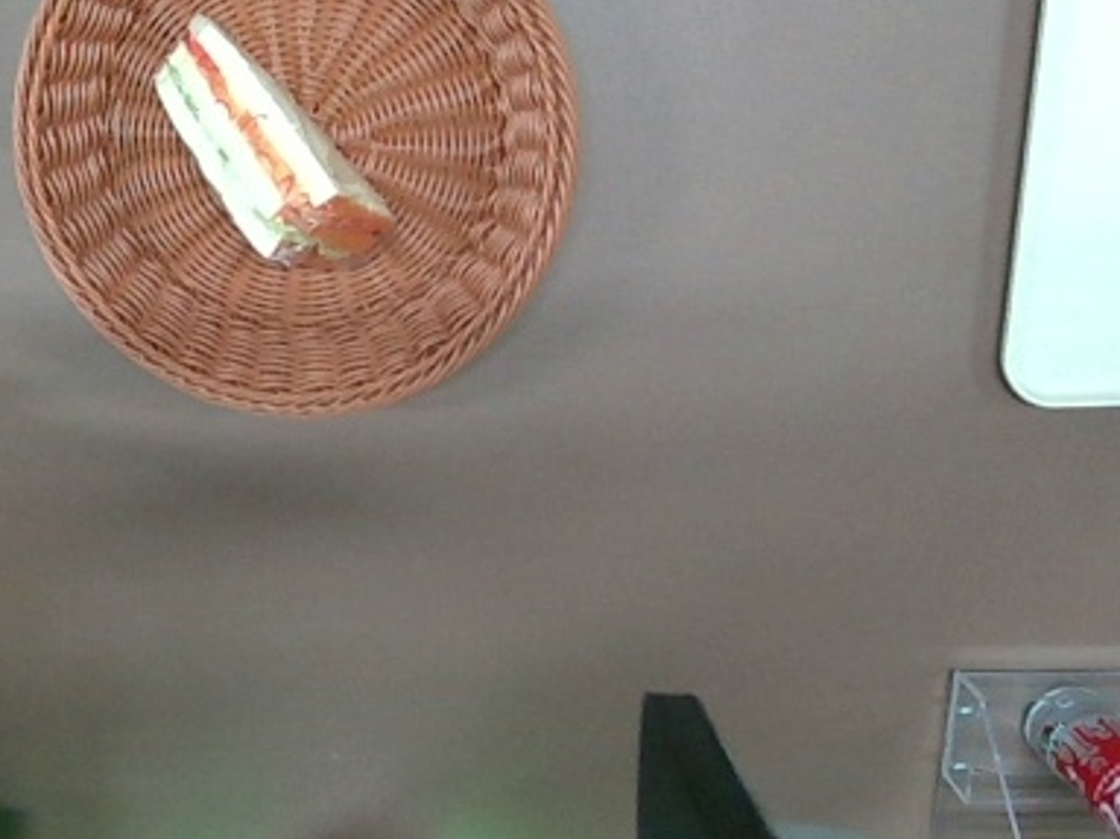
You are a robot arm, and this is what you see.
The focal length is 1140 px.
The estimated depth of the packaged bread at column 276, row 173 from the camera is 54 centimetres.
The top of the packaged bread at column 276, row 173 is 12 centimetres above the table.
